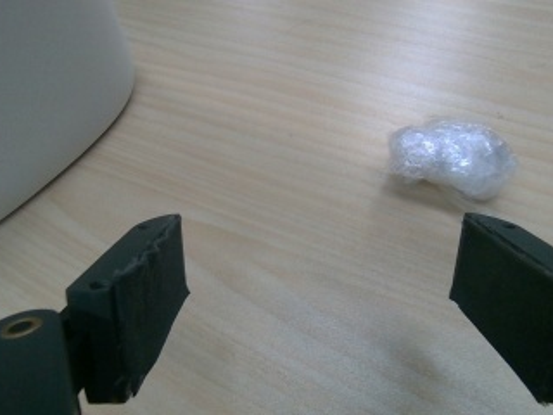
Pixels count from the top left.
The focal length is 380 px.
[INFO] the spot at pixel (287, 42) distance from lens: 22 cm
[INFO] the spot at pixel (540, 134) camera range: 17 cm
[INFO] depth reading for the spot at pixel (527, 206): 15 cm
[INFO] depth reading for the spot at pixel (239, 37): 23 cm
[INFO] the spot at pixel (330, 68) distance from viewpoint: 21 cm
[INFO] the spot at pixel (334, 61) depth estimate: 21 cm
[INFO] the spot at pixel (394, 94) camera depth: 19 cm
